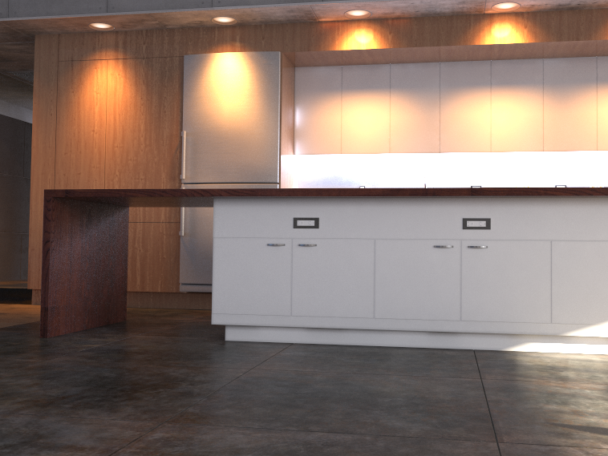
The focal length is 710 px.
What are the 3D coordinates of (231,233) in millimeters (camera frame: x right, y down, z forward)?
(-460, 35, 4516)

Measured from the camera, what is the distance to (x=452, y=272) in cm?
424

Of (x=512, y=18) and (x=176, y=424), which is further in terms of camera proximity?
(x=512, y=18)

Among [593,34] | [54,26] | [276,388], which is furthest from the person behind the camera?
[54,26]

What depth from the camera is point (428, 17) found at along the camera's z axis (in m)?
6.41

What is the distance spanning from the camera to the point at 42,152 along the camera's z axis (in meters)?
7.13

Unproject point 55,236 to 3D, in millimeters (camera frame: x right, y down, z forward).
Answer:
(-1629, 57, 4698)

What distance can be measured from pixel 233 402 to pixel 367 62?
16.0 ft

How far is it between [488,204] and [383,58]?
3.02 m

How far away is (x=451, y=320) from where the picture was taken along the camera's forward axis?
4.23m

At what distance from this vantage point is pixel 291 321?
4426 millimetres

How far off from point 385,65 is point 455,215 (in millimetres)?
3184

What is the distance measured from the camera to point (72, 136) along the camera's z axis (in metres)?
7.07

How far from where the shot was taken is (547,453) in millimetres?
2098

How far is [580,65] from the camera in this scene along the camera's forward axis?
665cm

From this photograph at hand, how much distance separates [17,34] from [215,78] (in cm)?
217

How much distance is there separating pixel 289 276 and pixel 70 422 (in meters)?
2.16

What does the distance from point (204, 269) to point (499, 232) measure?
3288 millimetres

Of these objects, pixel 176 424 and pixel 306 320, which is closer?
pixel 176 424

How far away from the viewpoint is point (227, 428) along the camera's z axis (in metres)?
2.36

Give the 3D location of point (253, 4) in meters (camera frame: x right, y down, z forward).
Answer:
(-0.45, -1.97, 6.23)

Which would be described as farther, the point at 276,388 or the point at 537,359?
the point at 537,359

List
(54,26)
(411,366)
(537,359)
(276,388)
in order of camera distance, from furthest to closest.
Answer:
(54,26) → (537,359) → (411,366) → (276,388)
